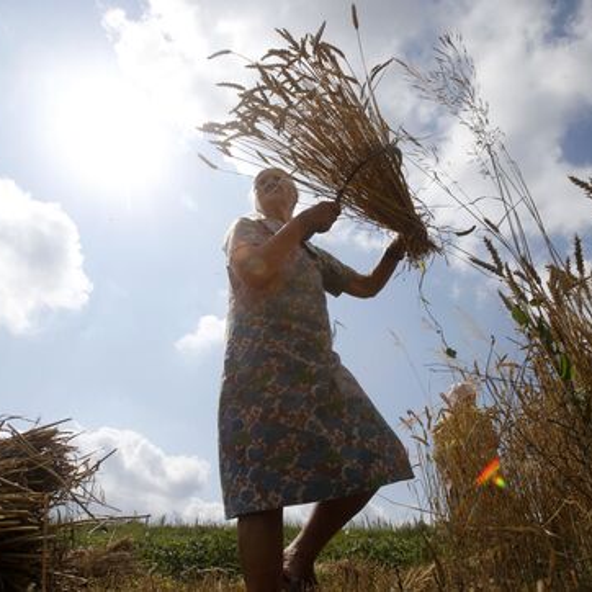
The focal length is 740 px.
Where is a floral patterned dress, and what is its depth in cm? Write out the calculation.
Pixel: (295, 391)
Opposite edges: (265, 221), (311, 499)
Span in pixels = √((311 - 265)² + (499 - 221)²) = 282 px
Actual span ≈ 88.0 cm
Distance = focal length × actual span / span in pixels = 740 × 88.0 / 282 = 230.9 cm
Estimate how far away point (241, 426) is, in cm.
225.9
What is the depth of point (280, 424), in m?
2.248
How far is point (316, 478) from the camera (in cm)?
221.3
